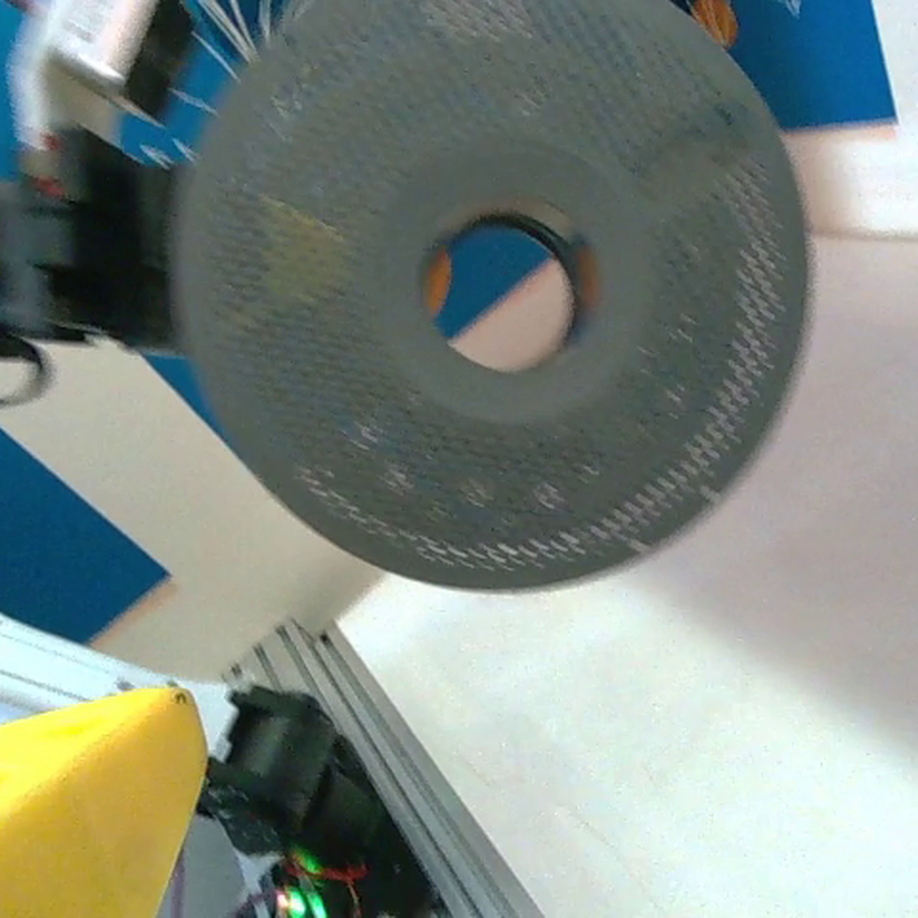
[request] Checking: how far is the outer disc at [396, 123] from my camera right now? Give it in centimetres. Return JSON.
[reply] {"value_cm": 21.9}
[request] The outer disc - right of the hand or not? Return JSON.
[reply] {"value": false}
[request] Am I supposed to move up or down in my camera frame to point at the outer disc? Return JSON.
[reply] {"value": "up"}
